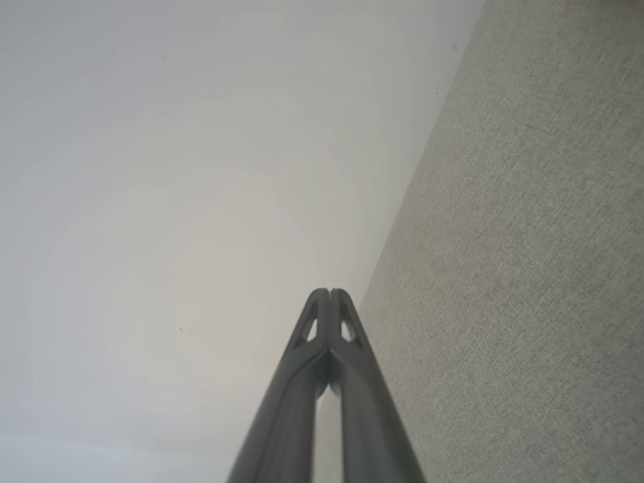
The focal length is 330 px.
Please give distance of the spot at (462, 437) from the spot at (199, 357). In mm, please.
About 655 millimetres, straight-line.
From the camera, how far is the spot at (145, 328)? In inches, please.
I'd estimate 26.6 inches.
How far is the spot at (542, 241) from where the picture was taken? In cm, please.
Roughly 17.2 centimetres.
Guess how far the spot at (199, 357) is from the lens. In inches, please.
It's 28.5 inches away.
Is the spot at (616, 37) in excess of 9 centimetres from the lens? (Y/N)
Y
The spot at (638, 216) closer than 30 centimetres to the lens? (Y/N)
Y
